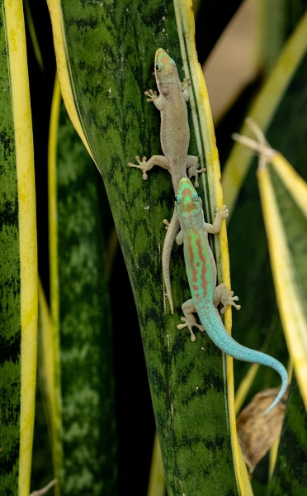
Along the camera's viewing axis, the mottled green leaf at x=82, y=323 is 29.8 cm out.
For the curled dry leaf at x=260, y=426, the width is 1.9 cm.
